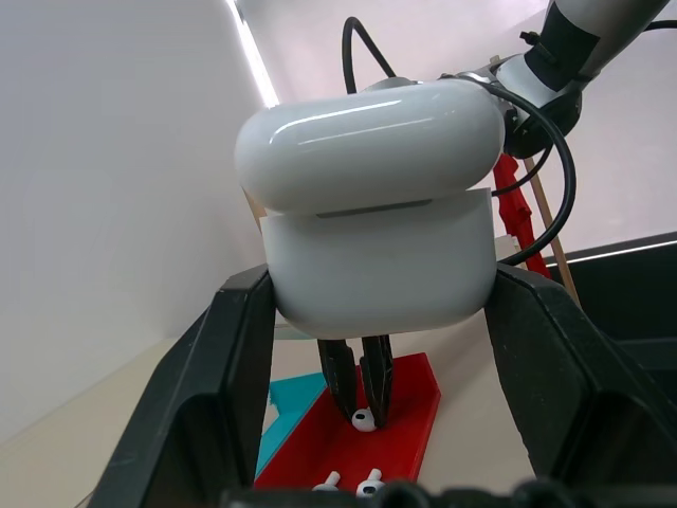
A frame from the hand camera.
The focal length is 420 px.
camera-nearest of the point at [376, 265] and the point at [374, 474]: The point at [376, 265].
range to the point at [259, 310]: 8.3 cm.
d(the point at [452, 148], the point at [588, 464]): 5.6 cm.
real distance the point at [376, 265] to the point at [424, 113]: 3.1 cm.
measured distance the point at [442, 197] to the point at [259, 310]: 4.3 cm.
